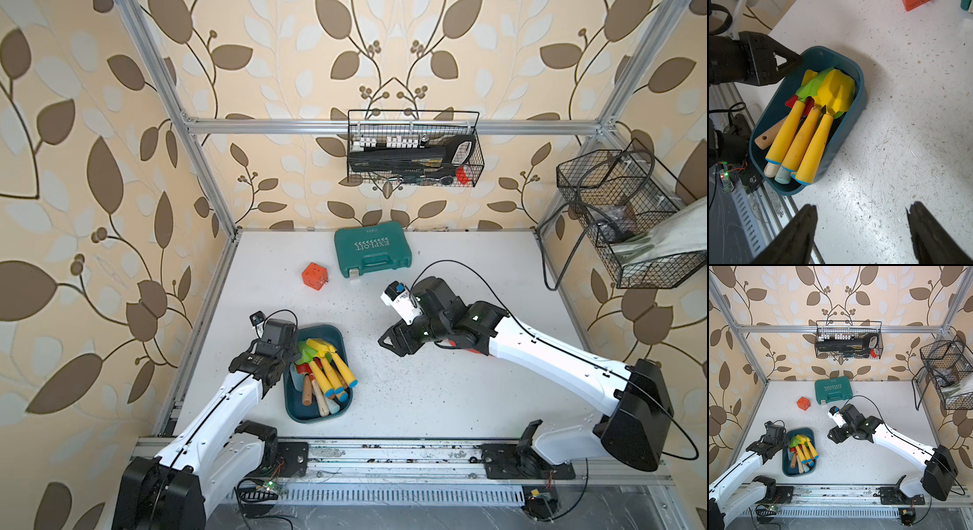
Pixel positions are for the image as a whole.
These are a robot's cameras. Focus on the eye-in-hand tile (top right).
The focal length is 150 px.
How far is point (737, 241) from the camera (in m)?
0.327
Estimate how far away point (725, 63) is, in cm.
20.4
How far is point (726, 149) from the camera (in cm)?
31.5
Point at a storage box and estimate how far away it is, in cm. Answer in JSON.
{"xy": [850, 66], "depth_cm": 26.0}
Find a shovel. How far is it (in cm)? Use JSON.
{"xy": [821, 133], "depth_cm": 24.2}
